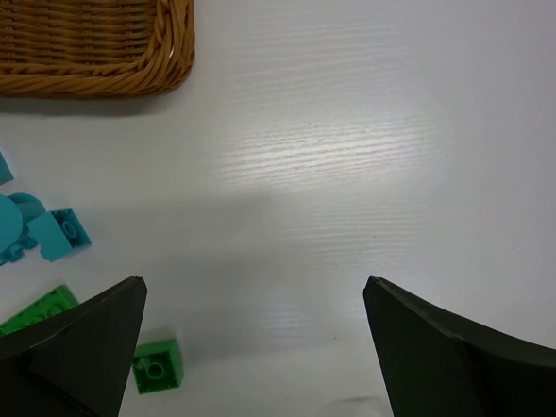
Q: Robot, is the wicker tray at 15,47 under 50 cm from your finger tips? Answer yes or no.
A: yes
